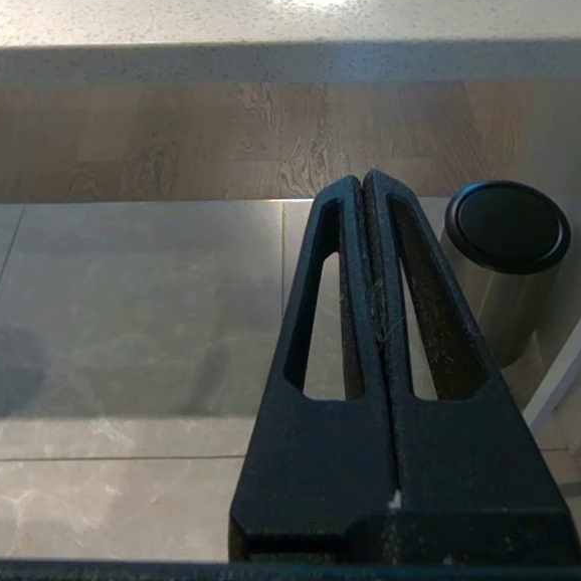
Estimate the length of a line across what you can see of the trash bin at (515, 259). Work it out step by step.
Physical size ≈ 24.3 cm
Endpoints: (480, 183), (541, 314)
Apparent size = √((541 − 480)² + (314 − 183)²) = 145 px
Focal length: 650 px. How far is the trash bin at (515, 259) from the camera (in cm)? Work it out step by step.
Distance = focal length × physical size / apparent size = 650 × 24.3 / 145 = 108.9 cm
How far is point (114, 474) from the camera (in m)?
1.061
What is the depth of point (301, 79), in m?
0.493
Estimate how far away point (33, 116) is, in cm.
161.7
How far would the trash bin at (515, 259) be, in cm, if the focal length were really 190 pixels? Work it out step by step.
Distance = focal length × physical size / apparent size = 190 × 24.3 / 145 = 31.8 cm
